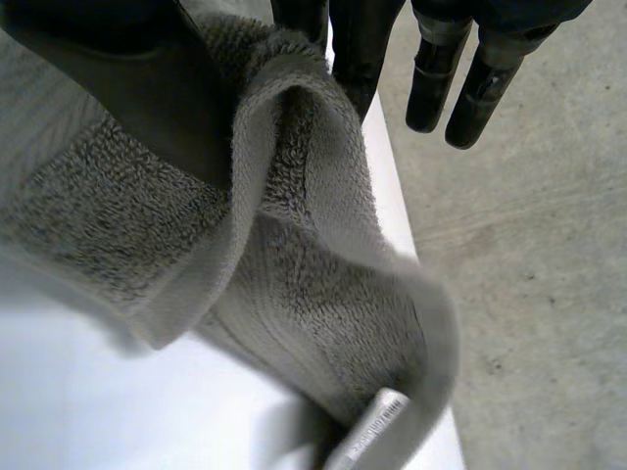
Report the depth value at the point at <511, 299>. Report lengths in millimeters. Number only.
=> 553
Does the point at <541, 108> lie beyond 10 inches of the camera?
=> yes
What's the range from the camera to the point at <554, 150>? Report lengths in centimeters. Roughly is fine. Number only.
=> 56
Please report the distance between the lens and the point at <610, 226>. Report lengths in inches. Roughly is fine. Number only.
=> 20
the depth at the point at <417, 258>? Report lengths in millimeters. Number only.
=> 638
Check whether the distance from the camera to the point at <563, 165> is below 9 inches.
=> no
